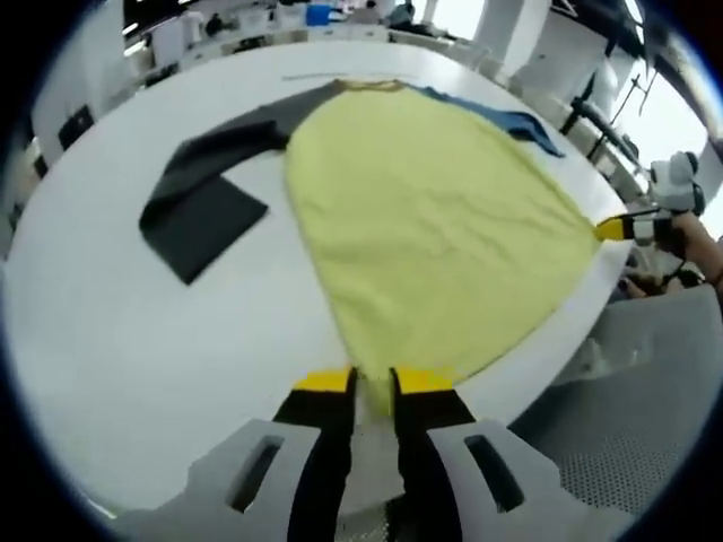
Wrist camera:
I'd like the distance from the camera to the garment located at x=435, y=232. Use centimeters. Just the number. 17.6
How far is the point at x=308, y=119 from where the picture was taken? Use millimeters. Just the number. 236
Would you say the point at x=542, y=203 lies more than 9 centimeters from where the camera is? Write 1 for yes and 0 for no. 1
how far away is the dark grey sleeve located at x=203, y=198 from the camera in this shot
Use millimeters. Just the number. 165
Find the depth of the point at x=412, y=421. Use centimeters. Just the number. 6.6
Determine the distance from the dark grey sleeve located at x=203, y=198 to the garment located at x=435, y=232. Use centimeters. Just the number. 19.5
